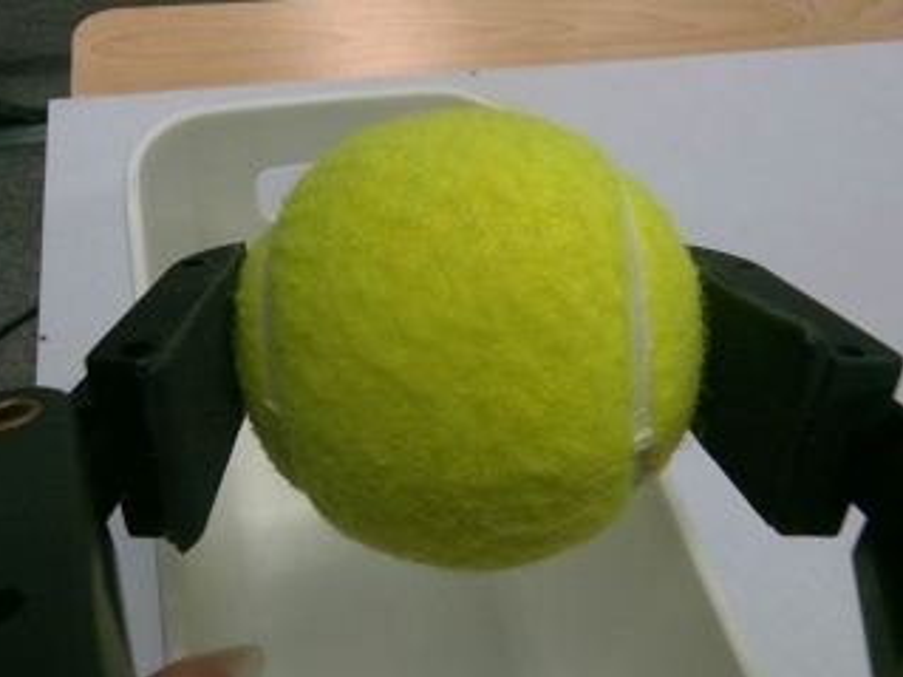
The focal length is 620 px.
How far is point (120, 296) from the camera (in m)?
0.237
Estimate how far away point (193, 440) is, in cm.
8.1
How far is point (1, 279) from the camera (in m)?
1.000
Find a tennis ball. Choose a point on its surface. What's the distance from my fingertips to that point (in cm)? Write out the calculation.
Where the fingertips would meet: at (446, 313), depth ≈ 10.8 cm
Tennis ball: at (471, 315), depth ≈ 5.7 cm
Forward = object depth - fingertip depth = 5.7 - 10.8 = -5.1 cm
Right of the fingertips ≈ 0.0 cm
Down from the fingertips ≈ 0.2 cm
Distance = √(forward² + right² + down²) = √((-5.1)² + 0.0² + 0.2²) = 5.1 cm
